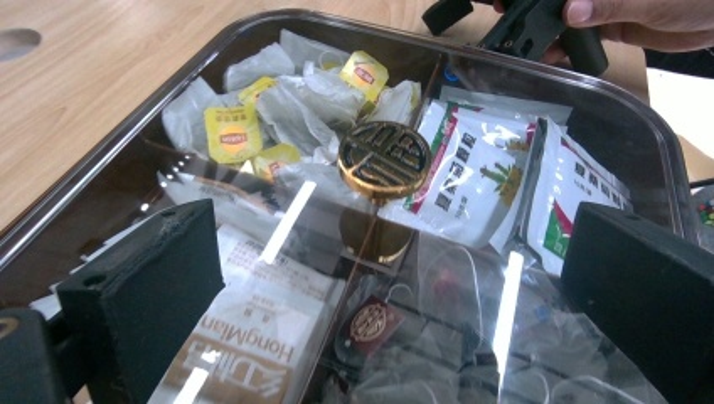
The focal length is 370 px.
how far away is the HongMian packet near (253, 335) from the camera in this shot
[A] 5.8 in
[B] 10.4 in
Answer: A
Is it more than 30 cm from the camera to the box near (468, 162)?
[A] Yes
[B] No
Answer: B
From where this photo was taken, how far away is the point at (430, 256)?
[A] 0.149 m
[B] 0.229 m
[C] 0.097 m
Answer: A
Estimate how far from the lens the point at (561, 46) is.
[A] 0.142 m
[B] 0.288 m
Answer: B
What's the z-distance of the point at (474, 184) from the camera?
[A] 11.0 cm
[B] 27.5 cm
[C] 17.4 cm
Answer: C
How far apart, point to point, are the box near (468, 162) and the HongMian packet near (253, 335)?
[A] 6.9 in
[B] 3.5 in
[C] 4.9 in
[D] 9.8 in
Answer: C
